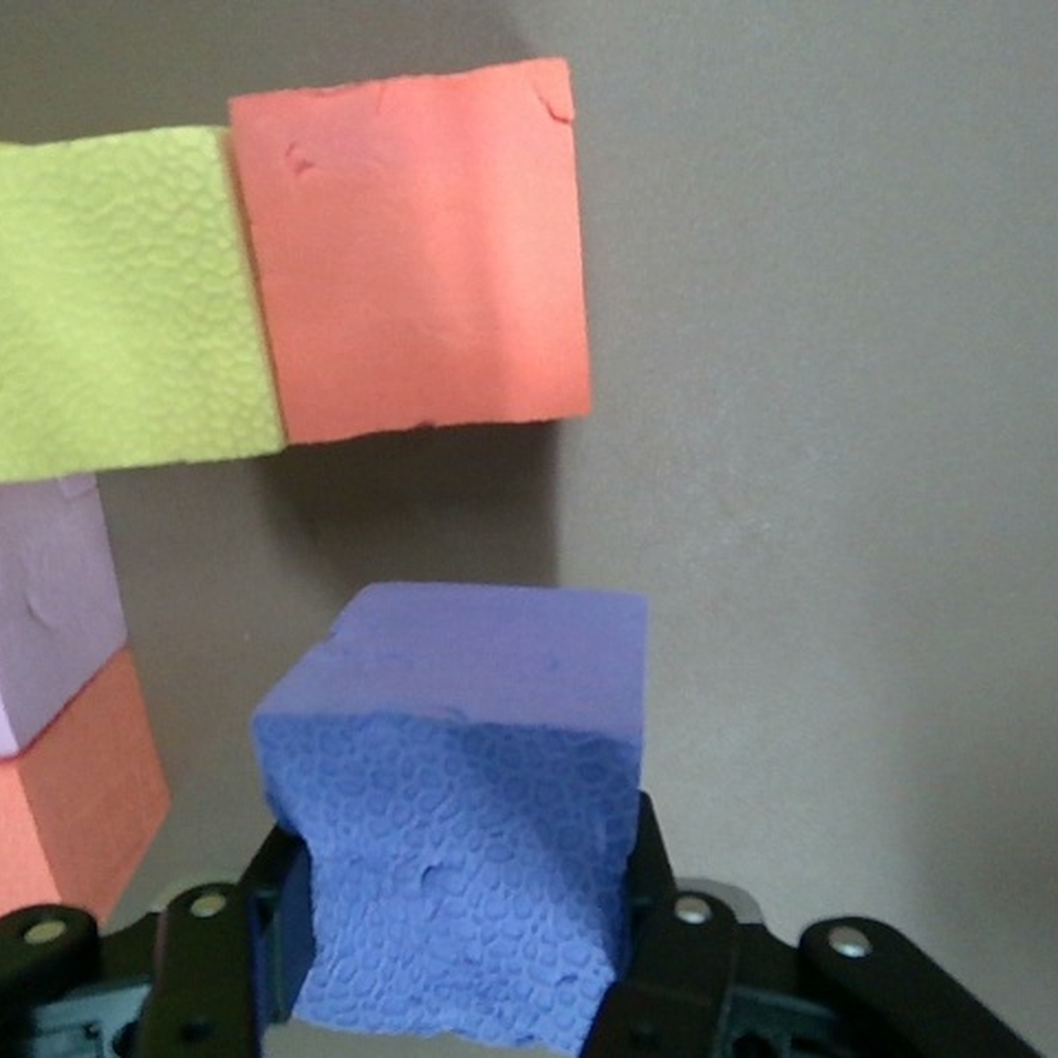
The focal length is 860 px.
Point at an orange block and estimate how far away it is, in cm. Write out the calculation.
Pixel: (411, 199)
Opposite edges: (398, 79), (440, 425)
Span in the image = √((440 - 398)² + (425 - 79)²) = 349 px
True span ≈ 6.0 cm
Distance = focal length × true span / span in the image = 860 × 6.0 / 349 = 14.8 cm
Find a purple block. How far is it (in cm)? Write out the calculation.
Pixel: (448, 748)
Opposite edges: (269, 802), (636, 825)
Span in the image = √((636 - 269)² + (825 - 802)²) = 368 px
True span ≈ 5.6 cm
Distance = focal length × true span / span in the image = 860 × 5.6 / 368 = 13.1 cm
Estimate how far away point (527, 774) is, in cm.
12.2
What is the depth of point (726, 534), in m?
0.236
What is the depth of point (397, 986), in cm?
13.7
